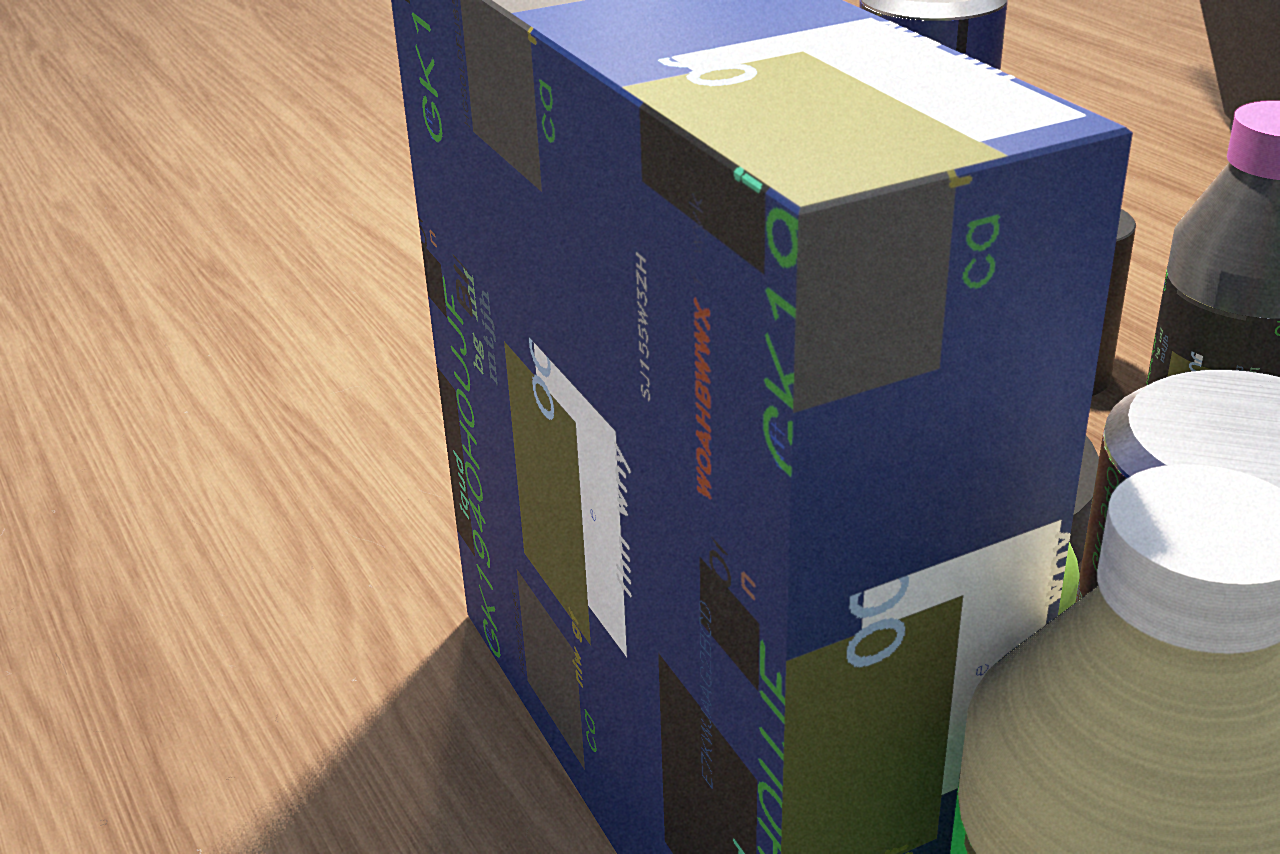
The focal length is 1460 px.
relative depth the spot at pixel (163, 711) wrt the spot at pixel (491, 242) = 9.1 centimeters.
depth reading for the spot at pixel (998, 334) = 22.7 centimeters.
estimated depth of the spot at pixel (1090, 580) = 29.5 centimeters.
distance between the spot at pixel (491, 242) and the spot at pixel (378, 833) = 15.8 centimeters.
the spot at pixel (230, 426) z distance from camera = 54.5 centimeters.
